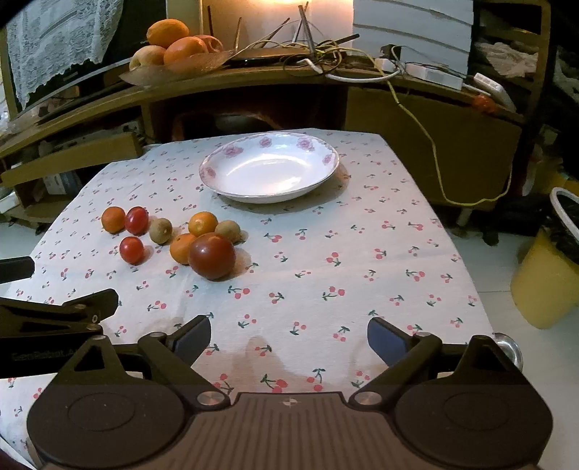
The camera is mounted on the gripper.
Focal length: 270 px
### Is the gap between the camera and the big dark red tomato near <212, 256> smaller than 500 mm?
Yes.

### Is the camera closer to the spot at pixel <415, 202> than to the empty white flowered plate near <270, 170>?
Yes.

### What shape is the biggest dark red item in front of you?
Round, like a ball

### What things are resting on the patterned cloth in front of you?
A white dish and assorted fruits or vegetables

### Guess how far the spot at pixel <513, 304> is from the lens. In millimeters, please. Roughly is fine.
508

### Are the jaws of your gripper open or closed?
The jaws of my gripper are open.

